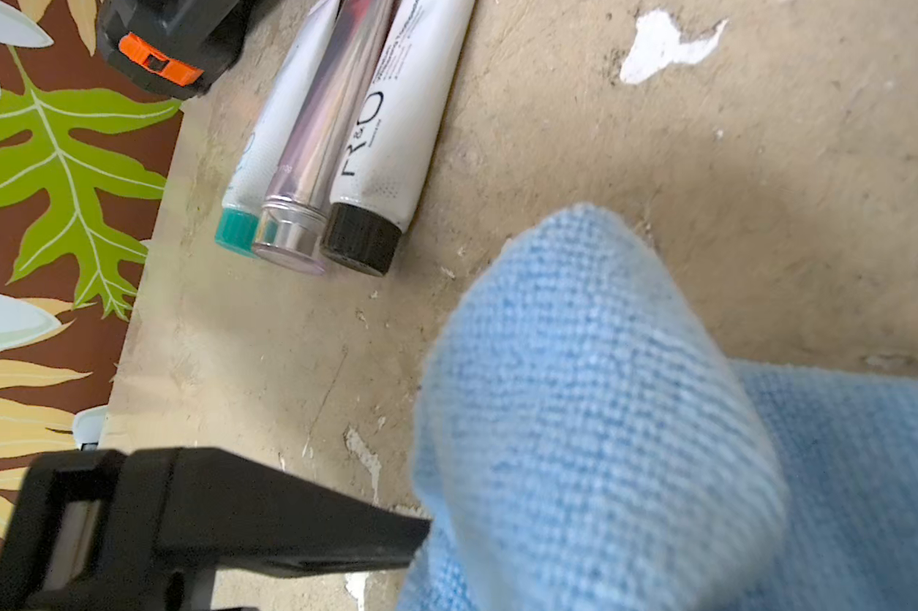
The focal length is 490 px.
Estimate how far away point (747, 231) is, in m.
0.12
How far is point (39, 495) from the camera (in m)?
0.10
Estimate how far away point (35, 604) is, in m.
0.09
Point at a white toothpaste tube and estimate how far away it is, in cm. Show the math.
Location: (265, 142)
Edge pixels: (230, 249), (315, 4)
Apparent span = √((315 − 230)² + (249 − 4)²) = 259 px
Physical span ≈ 15.8 cm
Depth = focal length × physical span ÷ apparent span = 490 × 15.8 ÷ 259 = 29.9 cm
